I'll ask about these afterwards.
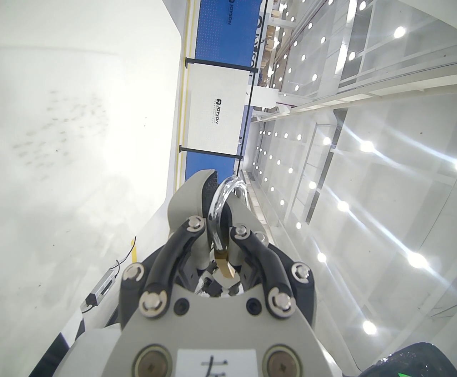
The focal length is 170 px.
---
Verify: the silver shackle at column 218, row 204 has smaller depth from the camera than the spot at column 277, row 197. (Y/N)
Y

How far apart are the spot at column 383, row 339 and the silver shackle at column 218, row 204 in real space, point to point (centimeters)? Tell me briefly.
Around 529 cm.

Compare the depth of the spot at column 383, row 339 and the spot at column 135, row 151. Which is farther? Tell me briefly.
The spot at column 383, row 339 is the farther one.

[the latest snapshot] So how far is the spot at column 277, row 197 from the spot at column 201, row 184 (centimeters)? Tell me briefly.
~721 cm

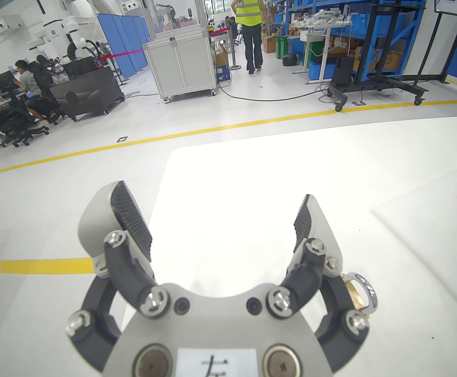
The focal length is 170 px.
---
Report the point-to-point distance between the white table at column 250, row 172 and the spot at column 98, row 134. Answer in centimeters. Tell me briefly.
Around 308 cm, point to point.

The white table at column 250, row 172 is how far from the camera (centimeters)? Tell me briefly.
About 36 cm from the camera.

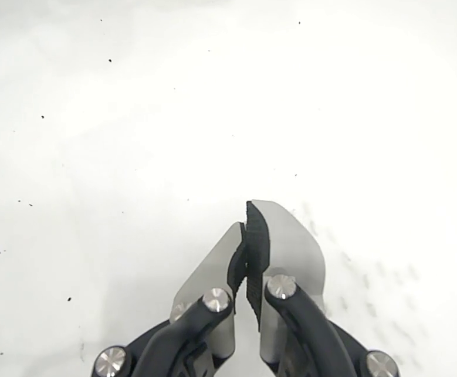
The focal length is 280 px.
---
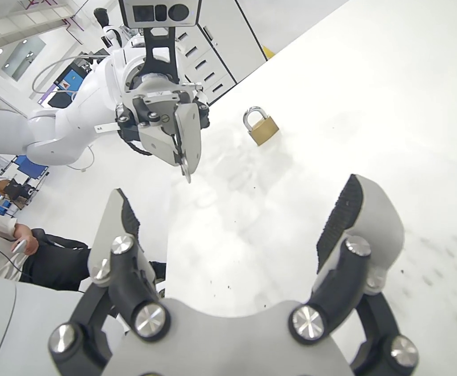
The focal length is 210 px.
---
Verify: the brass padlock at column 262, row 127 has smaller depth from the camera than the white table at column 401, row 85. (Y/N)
N

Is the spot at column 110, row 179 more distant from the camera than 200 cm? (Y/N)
Y

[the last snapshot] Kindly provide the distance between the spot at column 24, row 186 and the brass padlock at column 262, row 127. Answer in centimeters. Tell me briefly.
roughly 587 cm

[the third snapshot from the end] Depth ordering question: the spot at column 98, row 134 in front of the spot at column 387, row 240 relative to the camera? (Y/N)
N

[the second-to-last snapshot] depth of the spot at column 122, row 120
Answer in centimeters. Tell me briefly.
The spot at column 122, row 120 sits about 18 cm away.

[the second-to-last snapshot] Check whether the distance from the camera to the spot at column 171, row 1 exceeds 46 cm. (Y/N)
N

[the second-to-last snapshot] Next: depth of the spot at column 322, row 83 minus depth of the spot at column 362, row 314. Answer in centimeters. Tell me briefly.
By about 5 cm.

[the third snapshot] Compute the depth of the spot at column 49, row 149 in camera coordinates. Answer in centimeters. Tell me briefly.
The depth is 17 cm.

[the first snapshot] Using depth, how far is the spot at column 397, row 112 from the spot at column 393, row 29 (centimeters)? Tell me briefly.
Close to 165 cm.

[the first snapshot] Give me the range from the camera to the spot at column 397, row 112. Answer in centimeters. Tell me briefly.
327 cm or so.

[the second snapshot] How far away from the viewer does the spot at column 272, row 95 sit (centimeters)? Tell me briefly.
249 cm from the camera.

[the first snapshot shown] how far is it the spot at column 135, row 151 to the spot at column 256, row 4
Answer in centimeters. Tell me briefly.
358 cm or so.

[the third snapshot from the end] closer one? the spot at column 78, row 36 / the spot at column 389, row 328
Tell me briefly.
The spot at column 389, row 328, I think.

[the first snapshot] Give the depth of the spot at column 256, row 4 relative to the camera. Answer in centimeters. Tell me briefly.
Approximately 248 cm.

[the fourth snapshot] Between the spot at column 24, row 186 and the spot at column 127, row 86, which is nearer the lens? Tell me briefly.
It looks like the spot at column 127, row 86 is nearer.

